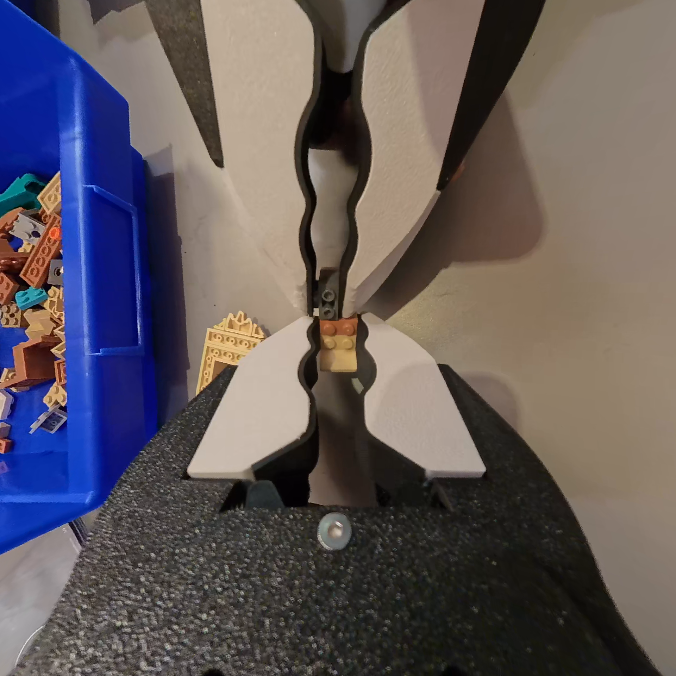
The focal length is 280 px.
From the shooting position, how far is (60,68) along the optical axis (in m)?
0.133

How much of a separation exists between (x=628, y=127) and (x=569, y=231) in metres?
0.050

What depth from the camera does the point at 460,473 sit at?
2.47 inches

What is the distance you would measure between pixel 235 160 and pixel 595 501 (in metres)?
0.187

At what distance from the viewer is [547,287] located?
128 mm

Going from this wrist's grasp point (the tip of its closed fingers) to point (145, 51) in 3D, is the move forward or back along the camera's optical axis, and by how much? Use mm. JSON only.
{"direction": "forward", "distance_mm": 46}

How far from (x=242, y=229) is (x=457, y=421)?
0.152 m

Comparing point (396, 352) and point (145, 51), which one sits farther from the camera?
point (145, 51)

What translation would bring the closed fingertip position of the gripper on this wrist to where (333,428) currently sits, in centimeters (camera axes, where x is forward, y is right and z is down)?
(0.3, -0.2, 5.6)

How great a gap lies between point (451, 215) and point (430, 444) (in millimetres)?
116

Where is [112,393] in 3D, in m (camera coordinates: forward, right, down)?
(0.128, -0.102, 0.025)

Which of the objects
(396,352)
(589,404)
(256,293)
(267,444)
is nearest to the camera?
(267,444)

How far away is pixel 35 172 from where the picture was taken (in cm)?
18.8

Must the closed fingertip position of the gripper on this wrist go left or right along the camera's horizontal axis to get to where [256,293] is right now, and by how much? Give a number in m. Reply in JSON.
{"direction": "left", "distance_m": 0.046}

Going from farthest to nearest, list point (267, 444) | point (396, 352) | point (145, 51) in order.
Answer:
point (145, 51), point (396, 352), point (267, 444)

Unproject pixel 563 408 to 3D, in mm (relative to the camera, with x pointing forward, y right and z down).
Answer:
(124, 99, 31)

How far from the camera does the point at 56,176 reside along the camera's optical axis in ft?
0.591

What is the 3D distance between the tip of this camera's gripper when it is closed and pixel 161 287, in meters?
0.117

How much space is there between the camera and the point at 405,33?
6.8 centimetres

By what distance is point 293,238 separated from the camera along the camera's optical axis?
0.092 m

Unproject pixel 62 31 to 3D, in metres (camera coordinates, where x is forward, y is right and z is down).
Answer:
(0.209, -0.203, -0.226)

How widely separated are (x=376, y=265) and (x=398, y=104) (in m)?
0.043

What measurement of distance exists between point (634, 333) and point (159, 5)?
0.190 meters

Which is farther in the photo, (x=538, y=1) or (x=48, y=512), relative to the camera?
(x=48, y=512)

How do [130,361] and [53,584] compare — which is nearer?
[130,361]

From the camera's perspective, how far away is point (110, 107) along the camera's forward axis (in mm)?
144

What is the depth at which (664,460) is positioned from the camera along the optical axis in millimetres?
115
